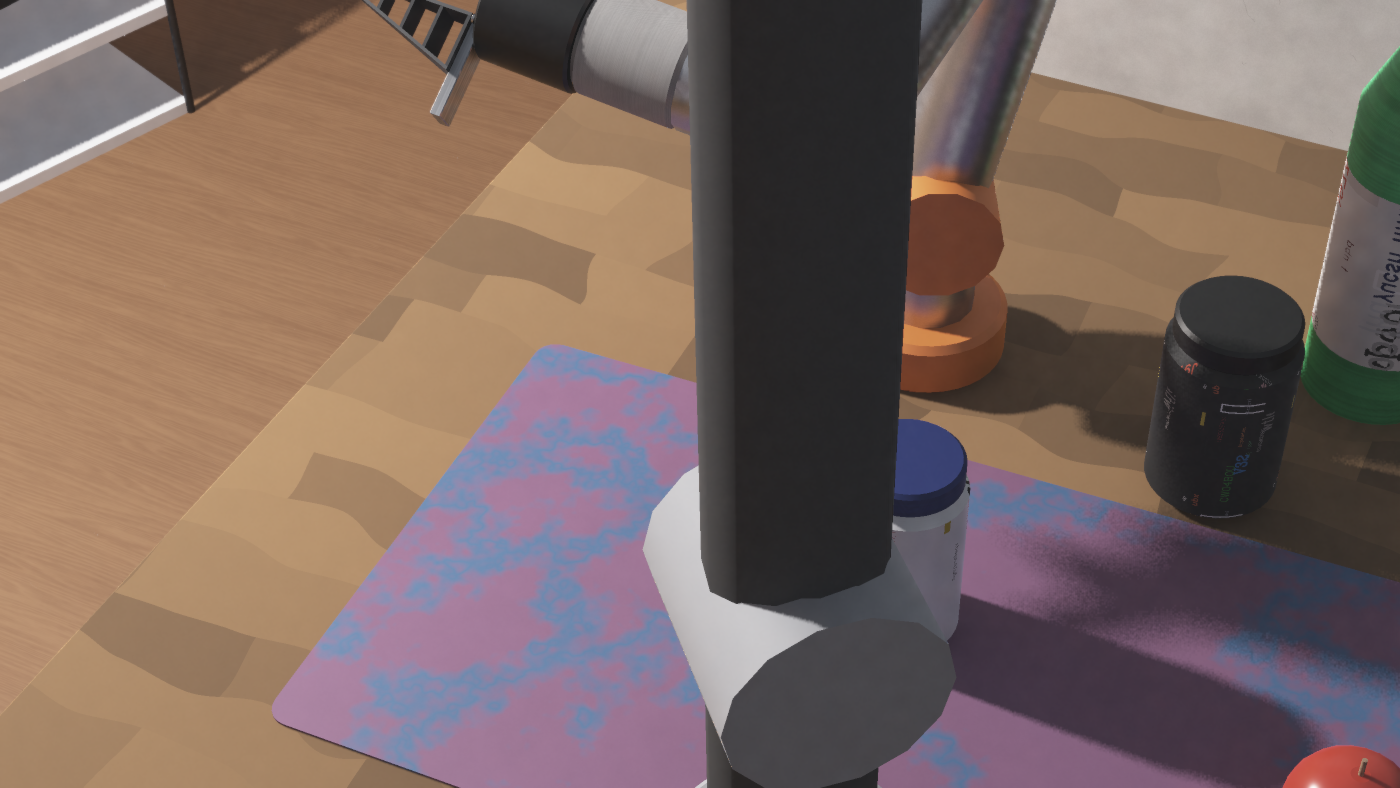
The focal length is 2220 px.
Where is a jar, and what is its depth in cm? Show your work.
Pixel: (1225, 396)
Edge pixels: (1200, 516), (1248, 277)
Apparent span = √((1248 - 1200)² + (516 - 277)²) = 244 px
Physical span ≈ 13.0 cm
Depth = focal length × physical span / apparent span = 2220 × 13.0 / 244 = 118.3 cm
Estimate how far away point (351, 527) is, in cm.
119.3
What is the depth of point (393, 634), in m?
1.134
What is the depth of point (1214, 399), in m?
1.127
